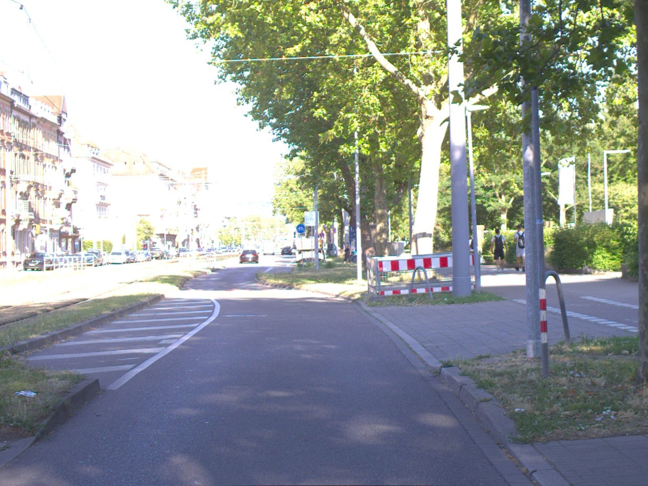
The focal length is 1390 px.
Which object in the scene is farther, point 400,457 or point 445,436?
point 445,436

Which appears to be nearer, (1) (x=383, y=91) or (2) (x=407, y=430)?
(2) (x=407, y=430)

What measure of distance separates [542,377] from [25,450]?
5.46m

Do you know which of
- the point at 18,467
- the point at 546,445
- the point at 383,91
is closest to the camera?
the point at 18,467

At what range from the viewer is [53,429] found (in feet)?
32.7

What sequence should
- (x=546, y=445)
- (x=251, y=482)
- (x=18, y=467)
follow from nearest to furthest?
(x=251, y=482) → (x=18, y=467) → (x=546, y=445)

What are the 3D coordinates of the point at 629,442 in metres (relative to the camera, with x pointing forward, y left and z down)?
(9.37, -2.06, 1.34)

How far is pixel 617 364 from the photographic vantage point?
13807 mm

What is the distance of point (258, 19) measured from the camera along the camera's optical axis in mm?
40335

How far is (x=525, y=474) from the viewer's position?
8.62 m

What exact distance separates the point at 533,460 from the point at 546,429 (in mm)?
915

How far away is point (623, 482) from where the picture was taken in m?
8.05

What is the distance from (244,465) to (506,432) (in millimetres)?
2135

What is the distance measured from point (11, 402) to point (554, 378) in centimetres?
485

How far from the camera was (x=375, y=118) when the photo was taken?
142 feet

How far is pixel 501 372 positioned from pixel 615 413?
3.56m

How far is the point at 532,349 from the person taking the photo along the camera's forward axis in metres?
17.3

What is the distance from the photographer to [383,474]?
8.57 metres

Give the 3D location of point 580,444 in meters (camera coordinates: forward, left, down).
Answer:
(9.48, -1.75, 1.36)

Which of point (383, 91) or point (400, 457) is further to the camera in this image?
point (383, 91)

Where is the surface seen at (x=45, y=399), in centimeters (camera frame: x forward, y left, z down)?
(1100, 221, 123)

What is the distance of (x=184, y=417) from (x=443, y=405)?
7.46ft

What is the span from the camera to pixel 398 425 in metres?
10.8
